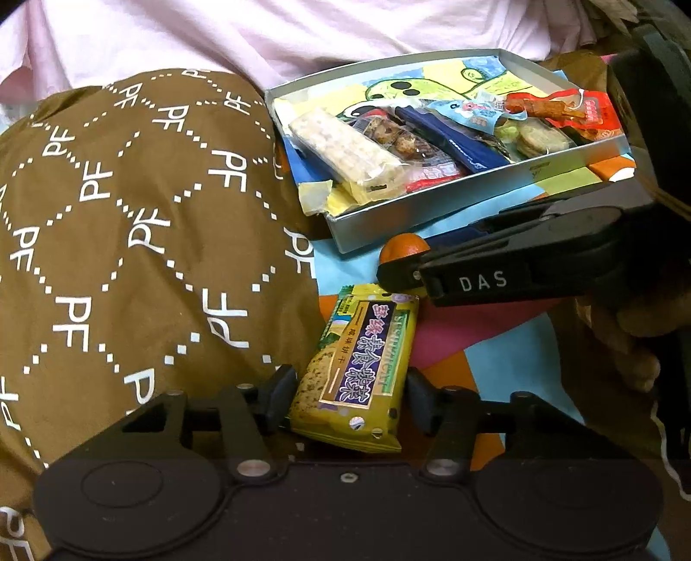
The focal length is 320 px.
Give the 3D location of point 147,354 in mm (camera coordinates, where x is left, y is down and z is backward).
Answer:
(96, 27, -130)

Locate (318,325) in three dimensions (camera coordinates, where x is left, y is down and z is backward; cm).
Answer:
(1.9, 1.7, -19.7)

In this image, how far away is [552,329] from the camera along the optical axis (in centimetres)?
17.0

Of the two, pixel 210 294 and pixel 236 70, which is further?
pixel 236 70

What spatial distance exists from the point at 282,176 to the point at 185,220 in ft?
0.31

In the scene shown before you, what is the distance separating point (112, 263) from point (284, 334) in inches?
4.57

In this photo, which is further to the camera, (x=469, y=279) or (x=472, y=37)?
(x=472, y=37)

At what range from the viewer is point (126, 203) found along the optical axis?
0.17m

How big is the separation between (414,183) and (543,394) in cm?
16.3

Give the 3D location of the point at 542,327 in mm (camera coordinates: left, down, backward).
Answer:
(-117, 18, -171)

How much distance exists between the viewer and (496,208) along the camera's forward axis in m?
0.22

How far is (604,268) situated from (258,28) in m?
0.41

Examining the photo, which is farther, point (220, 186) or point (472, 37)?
point (472, 37)

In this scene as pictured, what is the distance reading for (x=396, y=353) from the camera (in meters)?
0.16

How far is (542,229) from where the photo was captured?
99mm

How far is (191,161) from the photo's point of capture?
7.13 inches

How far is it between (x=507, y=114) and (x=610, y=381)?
0.750ft

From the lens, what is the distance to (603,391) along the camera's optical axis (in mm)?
152

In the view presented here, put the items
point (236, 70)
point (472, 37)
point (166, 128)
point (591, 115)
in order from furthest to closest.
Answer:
point (472, 37) > point (236, 70) > point (591, 115) > point (166, 128)

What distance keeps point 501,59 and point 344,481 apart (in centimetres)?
53.6

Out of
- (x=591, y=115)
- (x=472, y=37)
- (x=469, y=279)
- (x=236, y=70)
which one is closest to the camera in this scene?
(x=469, y=279)

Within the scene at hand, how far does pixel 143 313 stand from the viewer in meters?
0.14

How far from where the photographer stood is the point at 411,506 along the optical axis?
5.0 centimetres
